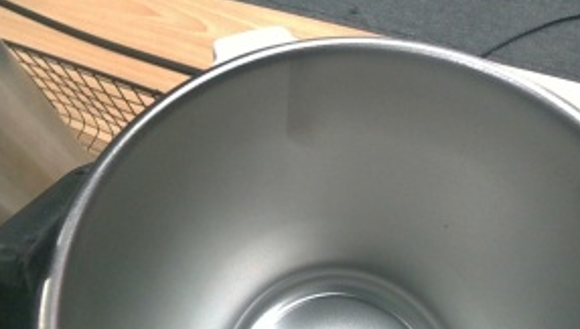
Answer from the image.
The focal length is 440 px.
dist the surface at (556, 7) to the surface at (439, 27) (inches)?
14.4 inches.
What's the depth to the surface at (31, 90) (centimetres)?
14.5 centimetres.
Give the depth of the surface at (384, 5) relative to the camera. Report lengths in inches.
53.6 inches.
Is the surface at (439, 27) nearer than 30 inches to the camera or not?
Nope.
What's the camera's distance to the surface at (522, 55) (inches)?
47.2 inches.
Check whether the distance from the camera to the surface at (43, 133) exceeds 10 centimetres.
Yep.
